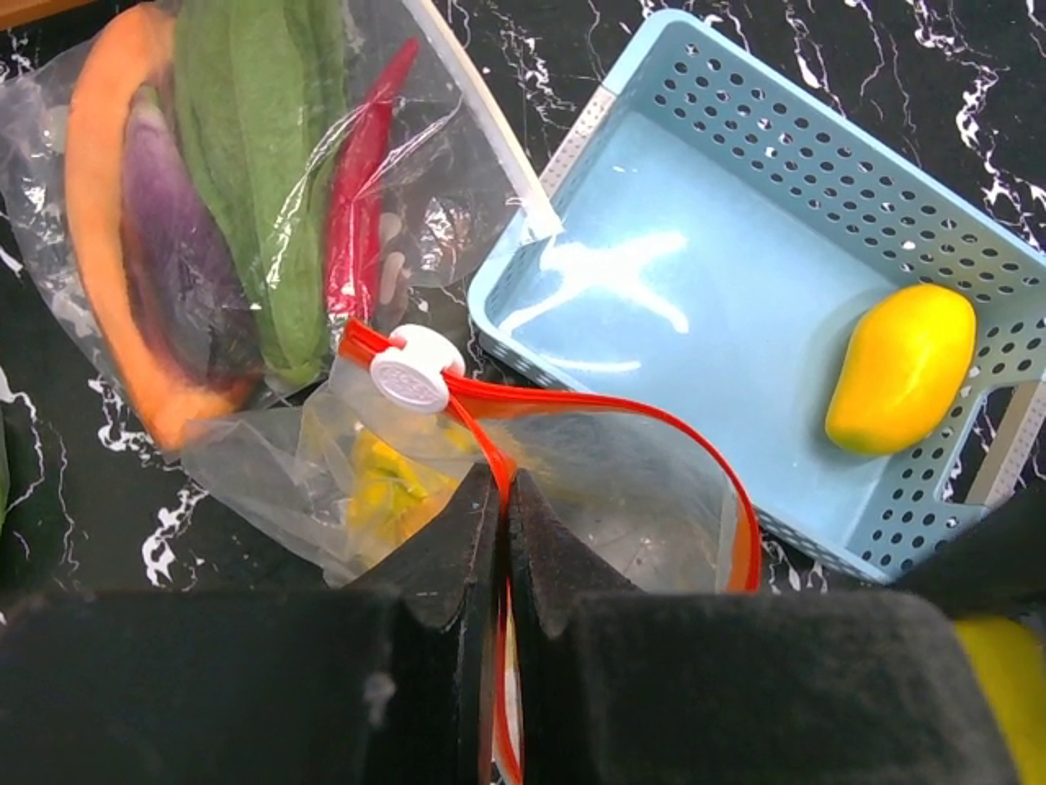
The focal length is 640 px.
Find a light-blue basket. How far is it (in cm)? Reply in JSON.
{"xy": [736, 246], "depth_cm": 41.7}
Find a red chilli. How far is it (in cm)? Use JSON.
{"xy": [368, 180], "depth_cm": 34.5}
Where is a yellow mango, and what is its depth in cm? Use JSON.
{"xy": [899, 370], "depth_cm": 36.9}
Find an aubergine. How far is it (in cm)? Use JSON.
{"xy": [164, 246], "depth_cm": 31.1}
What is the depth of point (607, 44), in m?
0.426
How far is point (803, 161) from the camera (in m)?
0.382
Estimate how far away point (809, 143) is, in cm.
36.8
